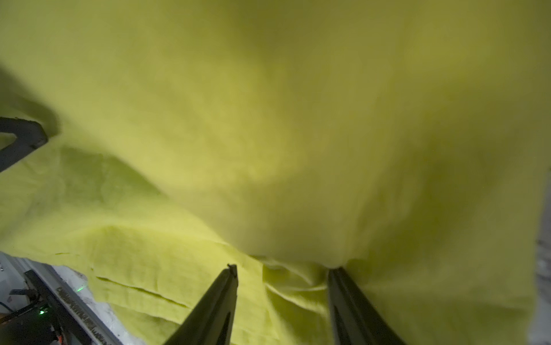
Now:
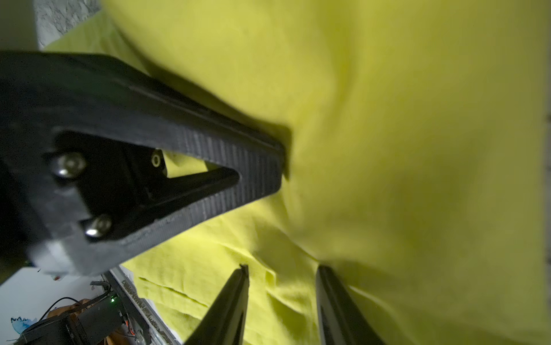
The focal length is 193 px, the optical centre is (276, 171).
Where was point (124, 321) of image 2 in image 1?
[56, 337]
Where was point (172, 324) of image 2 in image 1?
[137, 331]
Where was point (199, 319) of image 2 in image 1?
[174, 321]
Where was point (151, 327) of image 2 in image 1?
[94, 341]
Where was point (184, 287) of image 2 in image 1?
[159, 286]
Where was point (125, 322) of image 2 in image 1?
[57, 338]
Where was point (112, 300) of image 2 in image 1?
[41, 312]
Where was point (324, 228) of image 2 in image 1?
[335, 214]
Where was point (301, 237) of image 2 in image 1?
[309, 224]
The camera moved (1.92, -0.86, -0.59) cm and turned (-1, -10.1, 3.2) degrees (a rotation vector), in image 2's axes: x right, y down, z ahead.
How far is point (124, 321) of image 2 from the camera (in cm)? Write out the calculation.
In image 1: (56, 337)
Lens distortion: small, but non-square pixels can throw off triangulation
Depth ≈ 39.7 cm
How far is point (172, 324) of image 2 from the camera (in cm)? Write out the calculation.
In image 1: (137, 331)
Lens distortion: small, but non-square pixels can throw off triangulation
Depth ≈ 15.8 cm
